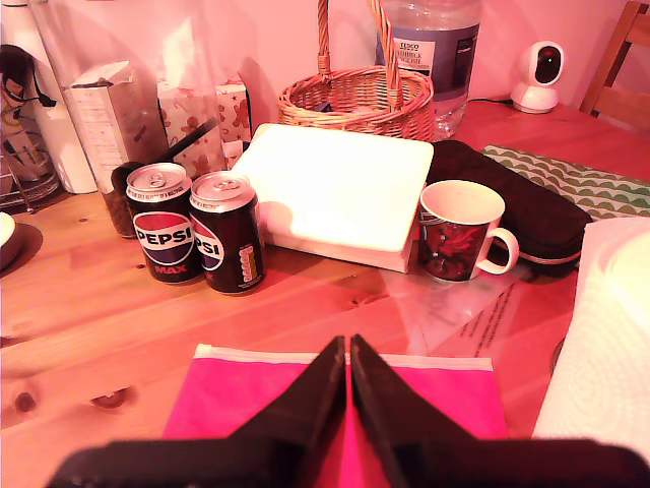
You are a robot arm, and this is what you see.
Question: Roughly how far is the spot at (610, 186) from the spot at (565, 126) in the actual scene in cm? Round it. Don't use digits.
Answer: Twenty-seven centimetres.

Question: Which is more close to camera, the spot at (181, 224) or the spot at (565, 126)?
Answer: The spot at (181, 224).

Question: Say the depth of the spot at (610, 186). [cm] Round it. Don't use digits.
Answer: Fifty-four centimetres.

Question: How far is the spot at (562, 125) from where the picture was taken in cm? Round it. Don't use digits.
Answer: Seventy-seven centimetres.

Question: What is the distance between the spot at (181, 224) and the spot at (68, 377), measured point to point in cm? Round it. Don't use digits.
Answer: Sixteen centimetres.

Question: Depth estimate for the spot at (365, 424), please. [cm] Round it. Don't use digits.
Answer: Ten centimetres.

